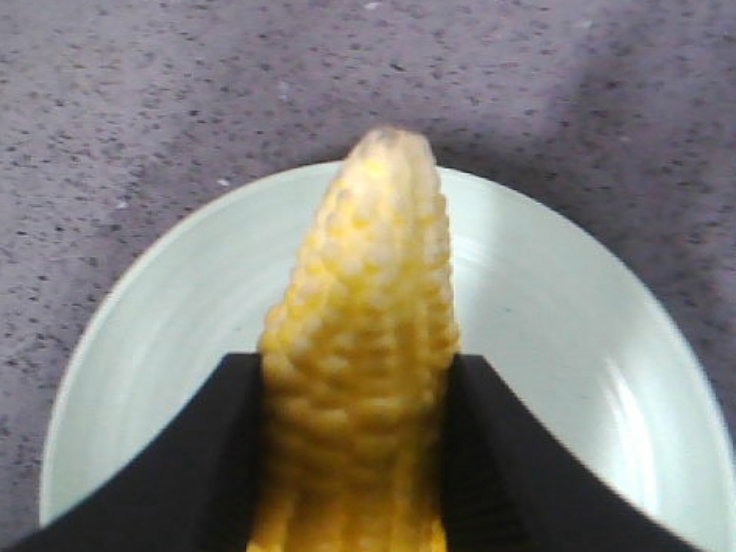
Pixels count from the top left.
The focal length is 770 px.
Q1. The spot at pixel (523,201) further away than the spot at pixel (205,452)? Return a boolean.
A1. true

Q2. Estimate the camera's range to the spot at pixel (666,105). I need it in inches.
A2. about 9.4in

Q3. Give me the depth of the spot at pixel (588,170). I need it in inches.
A3. about 9.5in

